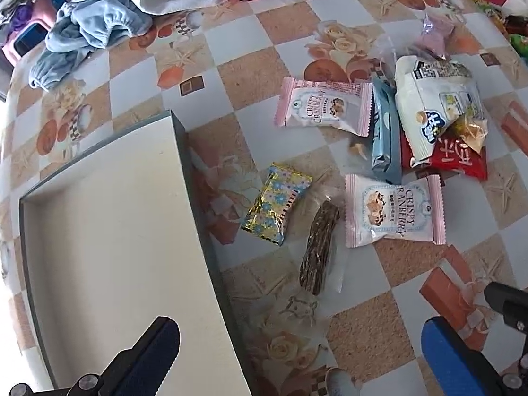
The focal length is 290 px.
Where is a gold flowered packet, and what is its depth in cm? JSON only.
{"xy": [276, 210], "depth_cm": 22.1}
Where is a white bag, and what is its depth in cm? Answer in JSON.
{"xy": [436, 98], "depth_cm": 19.1}
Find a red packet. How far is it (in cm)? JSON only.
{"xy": [456, 155], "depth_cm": 22.2}
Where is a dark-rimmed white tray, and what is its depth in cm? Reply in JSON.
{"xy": [127, 245], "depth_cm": 22.4}
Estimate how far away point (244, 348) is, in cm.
20.8
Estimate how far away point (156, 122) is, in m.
0.209
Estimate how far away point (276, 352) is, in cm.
21.8
